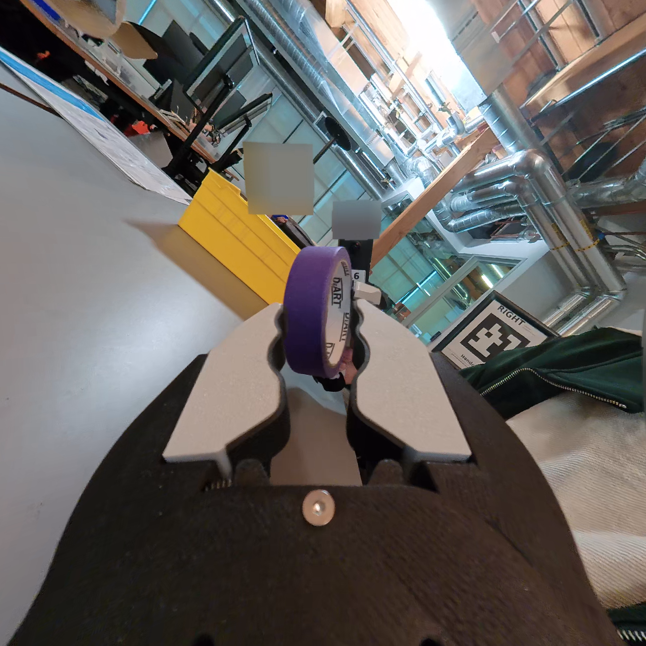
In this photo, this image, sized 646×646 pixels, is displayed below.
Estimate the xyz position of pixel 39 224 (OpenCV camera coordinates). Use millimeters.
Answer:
(-210, -73, 201)

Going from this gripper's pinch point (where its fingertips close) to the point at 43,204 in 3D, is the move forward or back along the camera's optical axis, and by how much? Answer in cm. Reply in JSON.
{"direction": "forward", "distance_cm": 7.7}

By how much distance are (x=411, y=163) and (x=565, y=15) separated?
1.99 m

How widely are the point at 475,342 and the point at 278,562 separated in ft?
3.52

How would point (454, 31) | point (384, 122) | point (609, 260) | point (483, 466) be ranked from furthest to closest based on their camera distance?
point (384, 122) > point (609, 260) > point (454, 31) > point (483, 466)

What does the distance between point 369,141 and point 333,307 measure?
5691 millimetres

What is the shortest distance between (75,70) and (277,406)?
109.75 inches

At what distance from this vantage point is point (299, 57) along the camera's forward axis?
14.099ft

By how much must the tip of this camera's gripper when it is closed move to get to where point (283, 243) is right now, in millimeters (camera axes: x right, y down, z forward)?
(-64, -121, 301)

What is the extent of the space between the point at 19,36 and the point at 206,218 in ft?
8.13

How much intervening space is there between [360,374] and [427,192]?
325.1 cm

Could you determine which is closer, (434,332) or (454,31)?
(454,31)

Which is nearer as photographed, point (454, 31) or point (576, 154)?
point (454, 31)

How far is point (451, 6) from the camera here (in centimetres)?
195.0

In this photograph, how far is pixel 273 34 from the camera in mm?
4368

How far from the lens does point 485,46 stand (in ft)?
6.69

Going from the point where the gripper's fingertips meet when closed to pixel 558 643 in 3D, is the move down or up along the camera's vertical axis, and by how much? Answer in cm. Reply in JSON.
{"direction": "down", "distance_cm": 5.2}

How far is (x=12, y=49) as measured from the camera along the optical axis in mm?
1681

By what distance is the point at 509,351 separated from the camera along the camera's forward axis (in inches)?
16.44

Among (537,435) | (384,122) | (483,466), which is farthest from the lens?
(384,122)

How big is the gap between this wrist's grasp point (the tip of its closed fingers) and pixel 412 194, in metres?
4.66

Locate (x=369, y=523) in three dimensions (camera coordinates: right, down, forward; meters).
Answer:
(0.008, 0.035, 0.048)

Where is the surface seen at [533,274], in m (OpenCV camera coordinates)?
(2.254, -0.518, 2.907)

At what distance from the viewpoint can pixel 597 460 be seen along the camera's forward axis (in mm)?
239

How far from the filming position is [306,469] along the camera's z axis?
0.727ft

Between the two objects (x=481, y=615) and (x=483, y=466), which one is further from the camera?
(x=483, y=466)

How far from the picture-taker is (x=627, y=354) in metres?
0.30
